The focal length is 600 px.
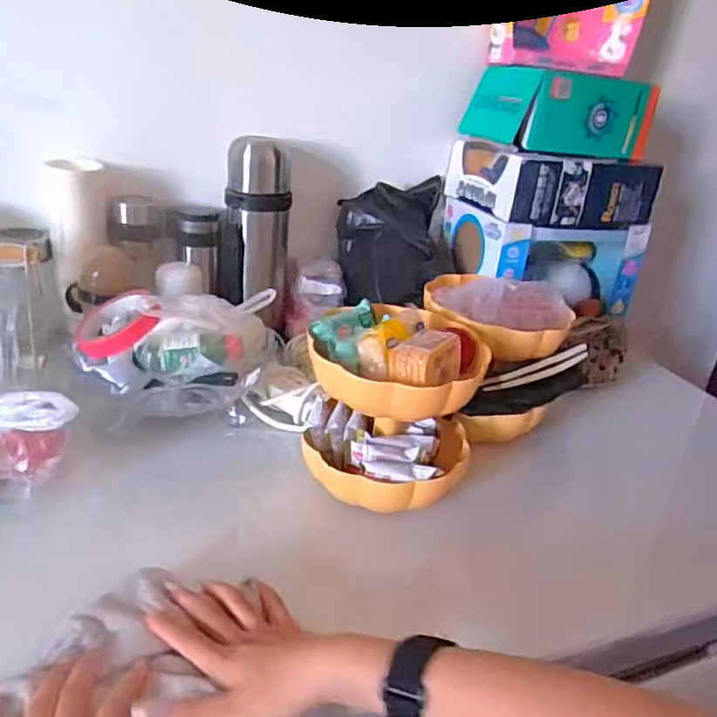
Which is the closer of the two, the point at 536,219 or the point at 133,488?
the point at 133,488

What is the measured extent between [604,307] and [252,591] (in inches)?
31.58

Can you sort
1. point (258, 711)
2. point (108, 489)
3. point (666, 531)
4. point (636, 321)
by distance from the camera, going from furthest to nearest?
point (636, 321)
point (666, 531)
point (108, 489)
point (258, 711)

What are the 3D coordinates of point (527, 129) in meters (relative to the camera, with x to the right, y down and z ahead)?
(0.241, -0.328, 0.855)

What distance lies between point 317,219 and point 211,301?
0.315 metres

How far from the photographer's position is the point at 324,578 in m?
0.636

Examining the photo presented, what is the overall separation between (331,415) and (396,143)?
0.551 meters

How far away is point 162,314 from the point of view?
668mm

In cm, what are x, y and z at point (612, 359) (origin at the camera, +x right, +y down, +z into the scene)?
(39.7, 0.2, 93.3)

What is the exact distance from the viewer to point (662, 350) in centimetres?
123.8

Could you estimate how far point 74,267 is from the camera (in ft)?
2.735

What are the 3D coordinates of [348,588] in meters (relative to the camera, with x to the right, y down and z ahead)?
(-0.010, 0.240, 0.624)

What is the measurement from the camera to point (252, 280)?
89.8 cm

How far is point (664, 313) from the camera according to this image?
1204 mm

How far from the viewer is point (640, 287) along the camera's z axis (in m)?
1.236

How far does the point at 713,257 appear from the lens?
1383mm

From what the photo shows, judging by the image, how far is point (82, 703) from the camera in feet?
1.276

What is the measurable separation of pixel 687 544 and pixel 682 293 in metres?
0.500

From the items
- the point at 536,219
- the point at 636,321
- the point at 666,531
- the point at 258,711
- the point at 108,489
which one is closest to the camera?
the point at 258,711

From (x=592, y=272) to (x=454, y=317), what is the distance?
0.502 metres

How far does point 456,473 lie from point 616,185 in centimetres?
55.1

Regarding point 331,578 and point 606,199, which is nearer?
point 331,578

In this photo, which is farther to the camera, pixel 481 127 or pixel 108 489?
pixel 481 127
